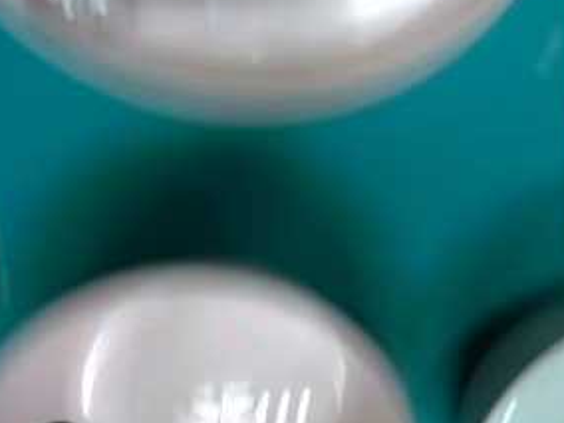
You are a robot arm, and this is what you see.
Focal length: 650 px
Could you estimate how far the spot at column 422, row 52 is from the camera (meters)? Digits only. 0.19
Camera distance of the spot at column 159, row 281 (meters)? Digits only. 0.22
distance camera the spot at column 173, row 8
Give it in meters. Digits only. 0.20
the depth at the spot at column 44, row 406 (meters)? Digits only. 0.22
